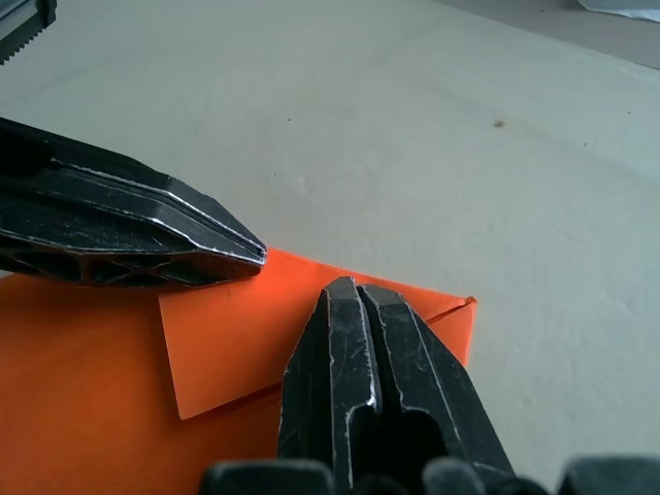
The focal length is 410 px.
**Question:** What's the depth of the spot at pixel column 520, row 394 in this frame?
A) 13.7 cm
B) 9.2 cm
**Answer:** B) 9.2 cm

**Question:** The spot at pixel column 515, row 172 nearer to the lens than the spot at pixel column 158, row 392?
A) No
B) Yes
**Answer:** A) No

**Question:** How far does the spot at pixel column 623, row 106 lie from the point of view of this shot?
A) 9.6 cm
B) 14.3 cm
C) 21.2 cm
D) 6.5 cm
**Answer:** B) 14.3 cm

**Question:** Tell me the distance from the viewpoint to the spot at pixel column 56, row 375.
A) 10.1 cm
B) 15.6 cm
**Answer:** A) 10.1 cm

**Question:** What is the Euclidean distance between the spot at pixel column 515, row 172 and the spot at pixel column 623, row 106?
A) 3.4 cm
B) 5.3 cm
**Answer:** B) 5.3 cm

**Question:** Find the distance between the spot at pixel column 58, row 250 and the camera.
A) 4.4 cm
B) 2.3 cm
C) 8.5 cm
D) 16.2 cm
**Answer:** C) 8.5 cm

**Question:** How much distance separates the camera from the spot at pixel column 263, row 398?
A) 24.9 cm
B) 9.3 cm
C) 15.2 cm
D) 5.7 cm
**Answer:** B) 9.3 cm

